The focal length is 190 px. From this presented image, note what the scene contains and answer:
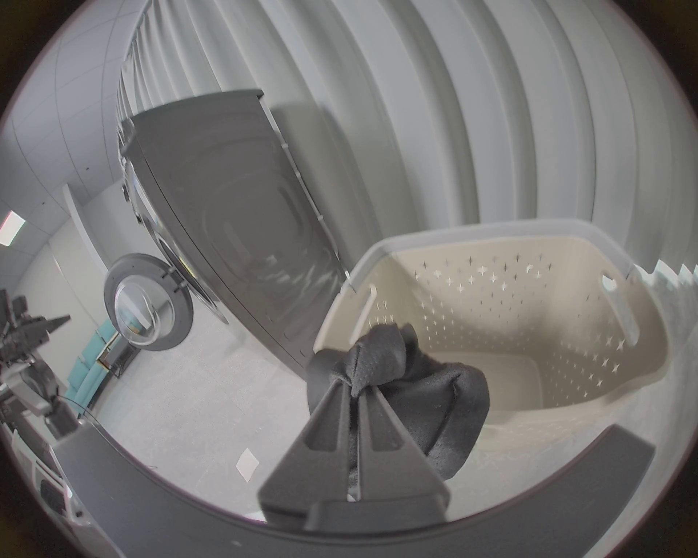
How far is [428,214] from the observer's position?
595 mm

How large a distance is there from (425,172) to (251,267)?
0.553m

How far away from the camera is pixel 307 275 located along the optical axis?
1.875 feet

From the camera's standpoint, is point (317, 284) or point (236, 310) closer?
point (236, 310)

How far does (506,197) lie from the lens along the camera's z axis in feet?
1.338

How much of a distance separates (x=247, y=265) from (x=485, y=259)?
1.621ft

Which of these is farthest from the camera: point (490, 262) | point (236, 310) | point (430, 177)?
point (430, 177)

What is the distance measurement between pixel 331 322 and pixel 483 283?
28.1 cm

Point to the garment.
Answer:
[428,406]

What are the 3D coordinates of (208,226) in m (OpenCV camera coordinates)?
(-0.305, -0.110, 0.340)

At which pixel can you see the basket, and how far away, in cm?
(509,241), 24.1 cm

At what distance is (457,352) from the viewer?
459mm

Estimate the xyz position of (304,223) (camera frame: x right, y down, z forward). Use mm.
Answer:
(-141, -166, 561)

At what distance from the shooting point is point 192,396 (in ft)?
2.255

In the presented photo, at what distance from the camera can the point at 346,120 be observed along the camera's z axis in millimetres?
448

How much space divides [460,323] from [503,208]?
36.0 cm

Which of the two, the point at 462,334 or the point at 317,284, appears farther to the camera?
the point at 317,284

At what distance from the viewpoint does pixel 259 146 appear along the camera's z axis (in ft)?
1.379

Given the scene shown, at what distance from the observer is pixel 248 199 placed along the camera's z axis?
41.2 centimetres
